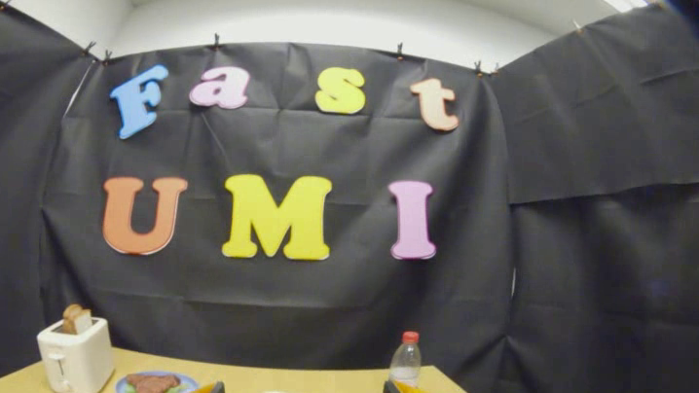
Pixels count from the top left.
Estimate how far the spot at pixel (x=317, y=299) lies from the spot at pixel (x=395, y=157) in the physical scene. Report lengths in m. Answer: 0.635 m
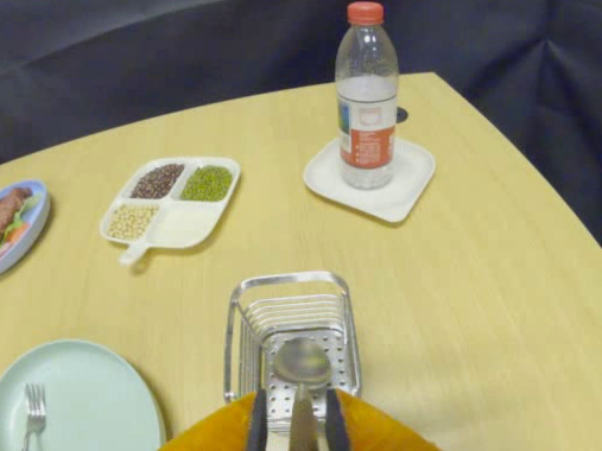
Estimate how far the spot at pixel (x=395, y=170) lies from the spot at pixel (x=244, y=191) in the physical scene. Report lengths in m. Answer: 0.187 m
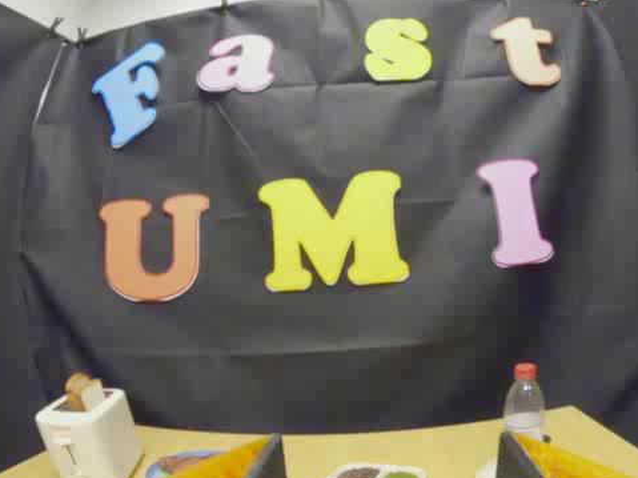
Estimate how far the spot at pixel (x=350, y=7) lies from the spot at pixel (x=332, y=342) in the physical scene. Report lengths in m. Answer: 1.111 m
